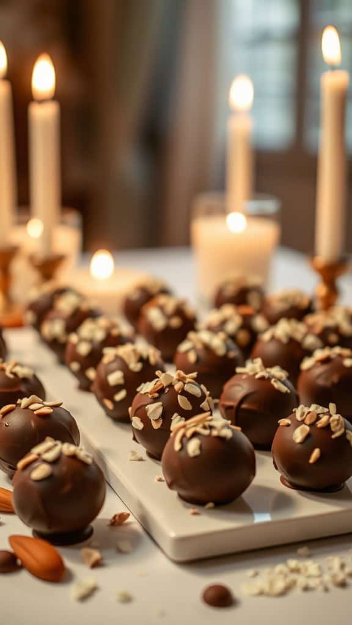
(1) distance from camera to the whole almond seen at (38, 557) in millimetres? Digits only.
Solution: 425
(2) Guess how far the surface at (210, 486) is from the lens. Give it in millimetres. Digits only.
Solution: 441
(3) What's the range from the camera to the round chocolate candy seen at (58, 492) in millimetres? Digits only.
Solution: 430
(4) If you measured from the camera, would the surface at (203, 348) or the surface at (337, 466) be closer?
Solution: surface at (337, 466)
